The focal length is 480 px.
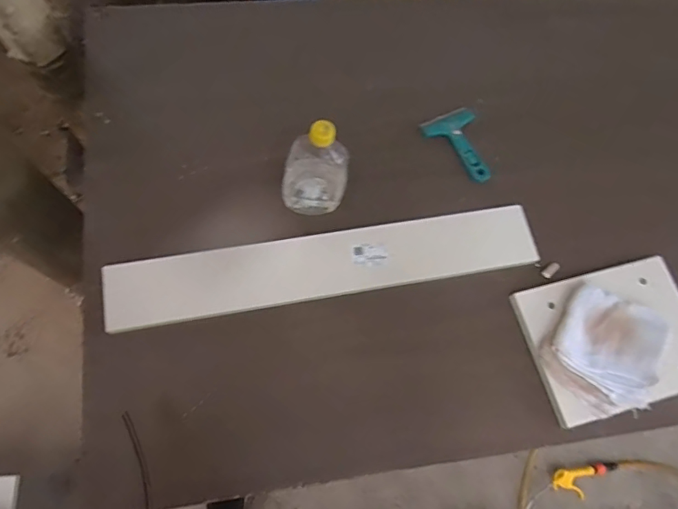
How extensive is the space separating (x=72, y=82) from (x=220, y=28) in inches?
13.80

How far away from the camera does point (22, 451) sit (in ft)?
3.803

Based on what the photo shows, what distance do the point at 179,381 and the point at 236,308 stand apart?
0.130 metres

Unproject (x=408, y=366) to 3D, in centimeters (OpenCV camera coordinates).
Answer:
(10.2, 16.5, 70.3)

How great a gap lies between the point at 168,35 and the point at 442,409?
75.6 cm

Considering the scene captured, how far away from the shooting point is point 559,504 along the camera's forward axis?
1266mm

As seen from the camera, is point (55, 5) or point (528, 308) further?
point (55, 5)

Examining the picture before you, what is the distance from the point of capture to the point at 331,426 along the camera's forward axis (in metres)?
0.672

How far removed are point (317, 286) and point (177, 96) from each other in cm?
40.1

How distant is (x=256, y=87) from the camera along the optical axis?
83.9 cm

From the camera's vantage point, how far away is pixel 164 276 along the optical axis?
0.690m

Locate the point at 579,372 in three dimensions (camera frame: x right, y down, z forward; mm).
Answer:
(349, 172, 704)

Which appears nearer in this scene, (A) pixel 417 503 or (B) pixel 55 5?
(A) pixel 417 503

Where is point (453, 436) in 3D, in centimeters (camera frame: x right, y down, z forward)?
(16.3, 26.0, 68.1)

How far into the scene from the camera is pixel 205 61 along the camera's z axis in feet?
2.705

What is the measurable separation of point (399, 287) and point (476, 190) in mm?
230

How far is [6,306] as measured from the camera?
1228 millimetres

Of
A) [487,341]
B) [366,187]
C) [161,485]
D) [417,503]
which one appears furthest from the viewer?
[417,503]

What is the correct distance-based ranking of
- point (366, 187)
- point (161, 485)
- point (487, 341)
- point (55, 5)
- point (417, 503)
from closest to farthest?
point (161, 485)
point (487, 341)
point (366, 187)
point (417, 503)
point (55, 5)

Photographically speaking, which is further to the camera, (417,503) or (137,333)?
(417,503)

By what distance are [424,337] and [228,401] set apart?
30.1 cm

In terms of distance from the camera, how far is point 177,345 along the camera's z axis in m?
0.676

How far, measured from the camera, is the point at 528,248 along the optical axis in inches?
30.42
